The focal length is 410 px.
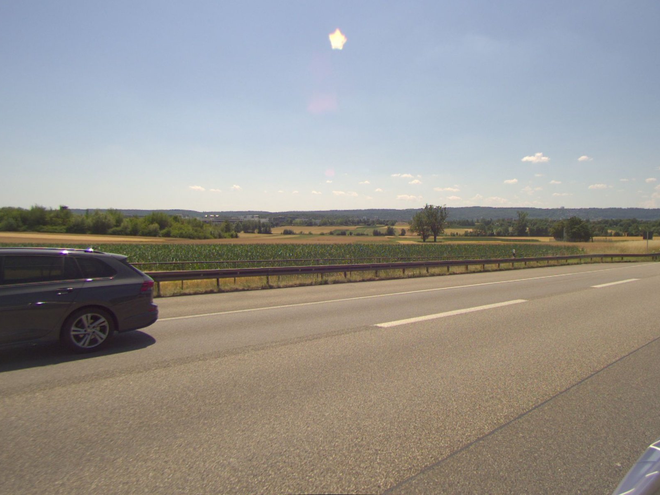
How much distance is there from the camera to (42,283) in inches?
219

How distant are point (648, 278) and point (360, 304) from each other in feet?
50.9

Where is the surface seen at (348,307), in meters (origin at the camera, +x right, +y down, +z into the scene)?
(0.46, 1.40, 10.02)

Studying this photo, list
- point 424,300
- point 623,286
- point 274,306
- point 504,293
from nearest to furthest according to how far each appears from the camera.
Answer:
point 274,306 < point 424,300 < point 504,293 < point 623,286

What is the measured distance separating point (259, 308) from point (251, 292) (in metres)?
3.59

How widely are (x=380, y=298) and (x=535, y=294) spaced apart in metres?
4.92

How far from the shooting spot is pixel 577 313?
355 inches

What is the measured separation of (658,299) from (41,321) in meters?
14.4

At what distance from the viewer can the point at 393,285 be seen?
1540cm

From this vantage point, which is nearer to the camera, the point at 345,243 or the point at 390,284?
the point at 390,284

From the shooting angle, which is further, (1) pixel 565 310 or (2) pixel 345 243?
(2) pixel 345 243

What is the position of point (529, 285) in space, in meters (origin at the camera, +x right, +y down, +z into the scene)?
(7.48, 1.36, 15.28)

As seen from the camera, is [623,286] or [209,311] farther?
[623,286]

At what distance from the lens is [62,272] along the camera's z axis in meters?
5.76

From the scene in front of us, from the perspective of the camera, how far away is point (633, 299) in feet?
37.0

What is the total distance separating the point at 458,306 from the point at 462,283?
638 centimetres

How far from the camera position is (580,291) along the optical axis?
13.1 m

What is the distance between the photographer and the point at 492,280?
17.4 meters

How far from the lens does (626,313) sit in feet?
29.4

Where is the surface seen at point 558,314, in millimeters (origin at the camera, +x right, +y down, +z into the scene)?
(4930, 1392, 8810)

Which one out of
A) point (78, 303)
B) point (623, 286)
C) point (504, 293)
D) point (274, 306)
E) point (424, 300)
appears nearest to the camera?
point (78, 303)

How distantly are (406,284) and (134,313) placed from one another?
437 inches

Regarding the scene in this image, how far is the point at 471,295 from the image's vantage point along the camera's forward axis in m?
12.4
